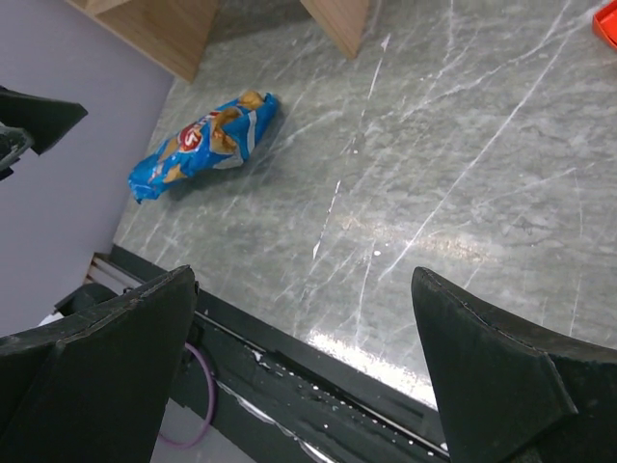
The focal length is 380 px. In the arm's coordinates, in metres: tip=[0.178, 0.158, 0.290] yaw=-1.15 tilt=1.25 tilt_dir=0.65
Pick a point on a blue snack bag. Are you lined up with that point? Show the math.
Blue snack bag: pixel (222, 140)
Going straight down, the gripper lands at: (473, 321)
Offset right in the picture ≈ -0.266 m
Offset up in the picture ≈ 0.236 m
Picture right, in the arm's axes = (cos(yaw), sin(yaw)) = (cos(-1.15), sin(-1.15)) = (0.408, -0.913)
Picture up, in the arm's axes = (-sin(yaw), cos(yaw)) = (0.913, 0.408)
Move = offset right × picture right + offset up × picture up = -0.266 × (0.408, -0.913) + 0.236 × (0.913, 0.408) = (0.107, 0.339) m
Goal = tip + move = (0.178, 0.158) + (0.107, 0.339) = (0.285, 0.497) m
Length of the move = √(0.107² + 0.339²) = 0.355 m
Lined up (within 0.02 m)? 0.355 ≥ 0.02, so no
